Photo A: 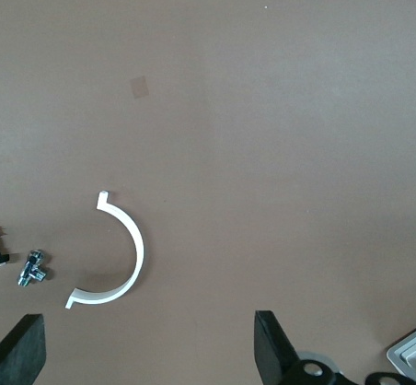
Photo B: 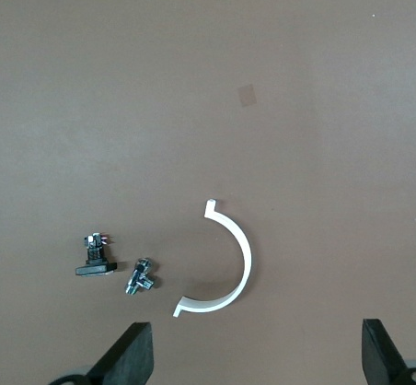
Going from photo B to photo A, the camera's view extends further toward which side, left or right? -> right
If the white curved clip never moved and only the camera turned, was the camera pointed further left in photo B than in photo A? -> yes
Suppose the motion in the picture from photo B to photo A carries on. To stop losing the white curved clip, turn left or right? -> left
